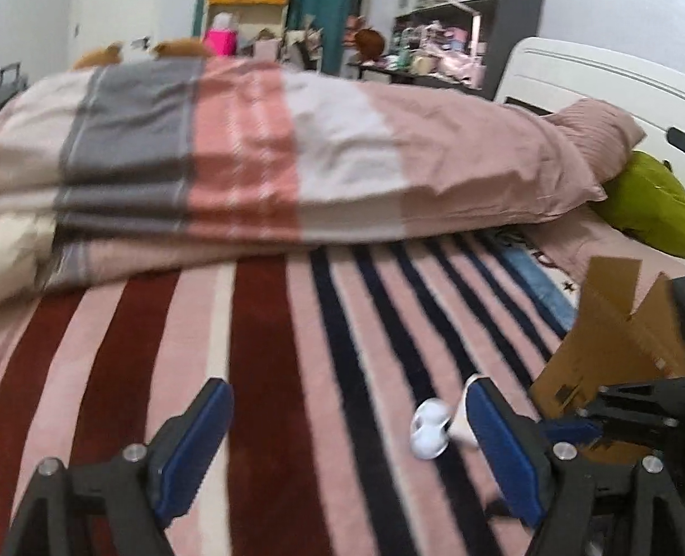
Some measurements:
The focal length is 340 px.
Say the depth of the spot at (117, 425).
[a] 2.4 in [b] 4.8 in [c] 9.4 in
[c]
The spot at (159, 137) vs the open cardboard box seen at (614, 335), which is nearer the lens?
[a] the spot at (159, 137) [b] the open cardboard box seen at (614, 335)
[b]
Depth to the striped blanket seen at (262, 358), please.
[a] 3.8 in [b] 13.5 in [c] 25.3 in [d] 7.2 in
[b]
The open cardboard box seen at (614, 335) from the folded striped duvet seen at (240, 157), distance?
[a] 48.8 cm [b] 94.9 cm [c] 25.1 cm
[a]
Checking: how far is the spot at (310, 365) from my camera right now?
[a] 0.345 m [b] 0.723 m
[a]
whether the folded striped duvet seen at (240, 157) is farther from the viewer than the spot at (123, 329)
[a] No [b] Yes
[b]
